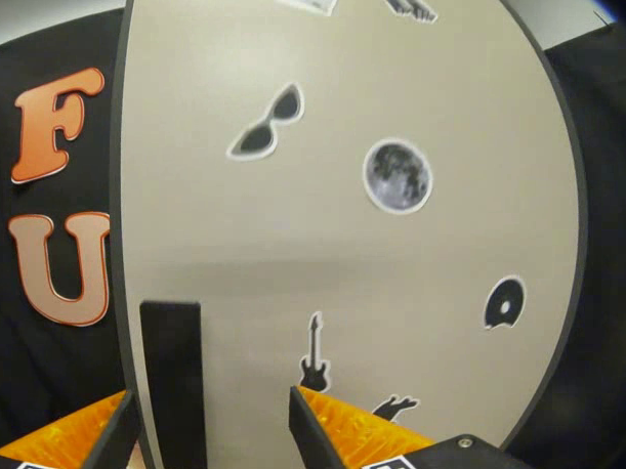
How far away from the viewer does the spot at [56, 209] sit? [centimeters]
42.8 centimeters

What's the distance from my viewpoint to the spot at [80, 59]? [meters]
0.432 meters

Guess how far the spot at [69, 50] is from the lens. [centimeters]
42.7 centimeters

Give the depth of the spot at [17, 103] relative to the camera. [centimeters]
39.1 centimeters

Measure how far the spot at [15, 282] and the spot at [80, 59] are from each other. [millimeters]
512 millimeters

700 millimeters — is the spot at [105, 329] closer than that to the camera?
yes

